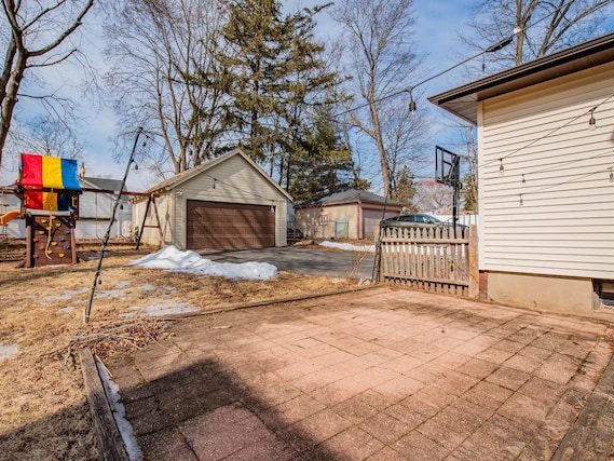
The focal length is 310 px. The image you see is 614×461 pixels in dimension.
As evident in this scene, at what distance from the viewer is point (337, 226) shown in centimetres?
2154

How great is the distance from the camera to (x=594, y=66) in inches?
172

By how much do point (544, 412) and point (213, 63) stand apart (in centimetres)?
2450

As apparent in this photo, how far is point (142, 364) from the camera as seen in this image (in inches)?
103

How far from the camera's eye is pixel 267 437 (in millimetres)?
1707

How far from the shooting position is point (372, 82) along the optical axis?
836 inches

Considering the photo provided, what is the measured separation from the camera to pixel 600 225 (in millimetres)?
4303

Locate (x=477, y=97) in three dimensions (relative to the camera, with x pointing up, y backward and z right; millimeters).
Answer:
(2220, -5401, 2837)

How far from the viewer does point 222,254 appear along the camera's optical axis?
41.4 ft

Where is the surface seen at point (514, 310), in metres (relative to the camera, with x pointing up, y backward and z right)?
(-1.15, -4.68, 2.98)

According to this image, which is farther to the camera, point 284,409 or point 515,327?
point 515,327

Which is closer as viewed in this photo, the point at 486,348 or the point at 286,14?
the point at 486,348

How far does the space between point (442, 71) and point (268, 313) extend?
6158mm

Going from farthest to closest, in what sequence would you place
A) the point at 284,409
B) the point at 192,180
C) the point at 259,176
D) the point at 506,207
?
the point at 259,176, the point at 192,180, the point at 506,207, the point at 284,409

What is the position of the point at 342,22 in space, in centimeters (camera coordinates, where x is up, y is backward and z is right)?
(1321, -2007, 221)

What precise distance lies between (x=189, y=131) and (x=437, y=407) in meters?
22.9

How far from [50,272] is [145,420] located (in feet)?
25.8

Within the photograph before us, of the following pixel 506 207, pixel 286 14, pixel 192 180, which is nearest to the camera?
pixel 506 207

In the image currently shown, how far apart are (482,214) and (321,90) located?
20572mm

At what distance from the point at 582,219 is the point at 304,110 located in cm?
2206

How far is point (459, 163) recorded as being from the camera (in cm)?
820

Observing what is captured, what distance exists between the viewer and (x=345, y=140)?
28606 millimetres

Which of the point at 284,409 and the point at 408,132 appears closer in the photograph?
the point at 284,409
